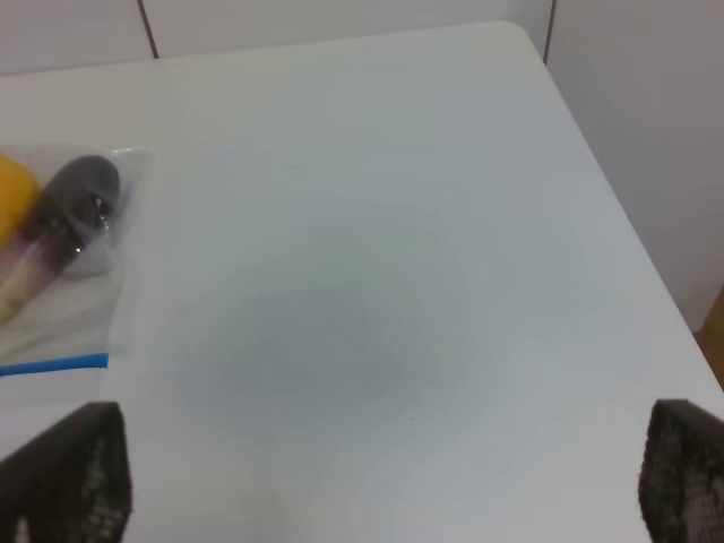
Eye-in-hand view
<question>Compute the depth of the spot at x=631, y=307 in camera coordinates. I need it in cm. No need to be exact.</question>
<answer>About 42 centimeters.</answer>
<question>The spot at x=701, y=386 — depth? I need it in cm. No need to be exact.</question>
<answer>About 38 centimeters.</answer>
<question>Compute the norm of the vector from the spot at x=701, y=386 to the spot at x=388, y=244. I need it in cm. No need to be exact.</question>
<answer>About 20 centimeters.</answer>
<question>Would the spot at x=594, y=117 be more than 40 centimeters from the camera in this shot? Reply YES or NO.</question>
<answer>YES.</answer>
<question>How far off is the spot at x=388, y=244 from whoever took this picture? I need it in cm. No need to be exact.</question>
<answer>About 46 centimeters.</answer>
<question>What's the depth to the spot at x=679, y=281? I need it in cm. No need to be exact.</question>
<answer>About 100 centimeters.</answer>
